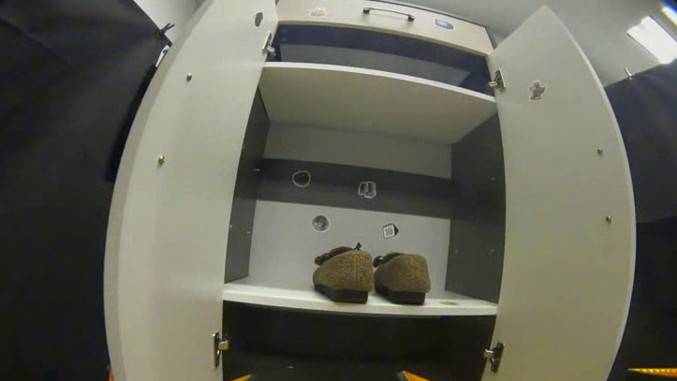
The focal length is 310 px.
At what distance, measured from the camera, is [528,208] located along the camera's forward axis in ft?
1.299

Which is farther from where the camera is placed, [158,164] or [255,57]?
[255,57]

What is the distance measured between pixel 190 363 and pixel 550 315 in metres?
0.462

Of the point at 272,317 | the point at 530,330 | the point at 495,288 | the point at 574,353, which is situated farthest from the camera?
the point at 272,317

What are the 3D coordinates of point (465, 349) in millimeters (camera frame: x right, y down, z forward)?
(257, 342, 470)

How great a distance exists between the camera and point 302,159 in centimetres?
71.6

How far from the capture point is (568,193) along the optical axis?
1.011ft

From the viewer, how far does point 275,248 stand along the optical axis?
67.1 centimetres

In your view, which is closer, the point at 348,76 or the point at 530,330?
the point at 530,330

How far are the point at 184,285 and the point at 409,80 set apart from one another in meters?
0.513

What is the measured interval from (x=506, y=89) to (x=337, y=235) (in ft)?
1.707

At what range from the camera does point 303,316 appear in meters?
0.626

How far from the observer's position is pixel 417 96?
55.7 centimetres

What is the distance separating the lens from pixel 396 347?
0.633 metres

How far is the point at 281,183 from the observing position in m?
0.699

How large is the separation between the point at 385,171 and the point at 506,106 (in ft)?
1.132

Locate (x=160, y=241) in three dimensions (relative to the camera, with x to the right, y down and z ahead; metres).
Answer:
(-0.158, 0.043, 0.228)

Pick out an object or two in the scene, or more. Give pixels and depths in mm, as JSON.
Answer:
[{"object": "cabinet", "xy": [379, 108], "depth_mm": 623}]
